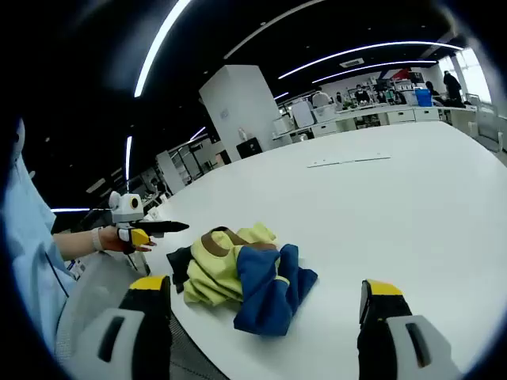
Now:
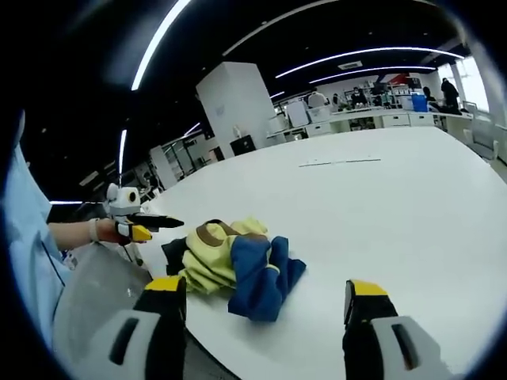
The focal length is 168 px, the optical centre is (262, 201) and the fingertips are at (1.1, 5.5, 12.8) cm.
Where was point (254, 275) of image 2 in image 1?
[262, 288]
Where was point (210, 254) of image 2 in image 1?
[215, 265]
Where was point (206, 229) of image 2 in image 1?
[211, 237]
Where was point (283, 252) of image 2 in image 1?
[292, 261]
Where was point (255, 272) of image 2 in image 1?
[263, 285]
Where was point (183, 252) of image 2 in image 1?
[188, 261]
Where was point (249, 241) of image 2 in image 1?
[257, 251]
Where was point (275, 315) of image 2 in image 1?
[285, 329]
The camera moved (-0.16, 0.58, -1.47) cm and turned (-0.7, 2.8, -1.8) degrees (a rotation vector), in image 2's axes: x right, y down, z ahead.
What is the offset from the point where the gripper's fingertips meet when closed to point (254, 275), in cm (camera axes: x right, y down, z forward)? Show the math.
Match in image 1: (262, 288)
Lens distortion: too large to triangulate
Depth by eye ≈ 16.0 cm
Right of the camera ≈ -0.8 cm
Down from the camera ≈ 7.5 cm
Offset = (right, down, depth) - fingertips = (-0.8, 7.5, 16.0) - (1.1, 5.5, 12.8) = (-1.9, 2.0, 3.2) cm
Between the fingers? no
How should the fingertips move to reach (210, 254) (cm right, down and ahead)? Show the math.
Match in image 1: (215, 265)
Lens distortion: small
Corrected for the turn = (215, 265) rotated by (0.7, -2.8, 1.8) degrees = (204, 262)
Shift in y = 262 - 254 = 8 px, too small to triangulate
Depth by eye ≈ 21.4 cm
Right of the camera ≈ -7.1 cm
Down from the camera ≈ 7.2 cm
Offset = (right, down, depth) - fingertips = (-7.1, 7.2, 21.4) - (1.1, 5.5, 12.8) = (-8.2, 1.7, 8.6) cm
Between the fingers? no
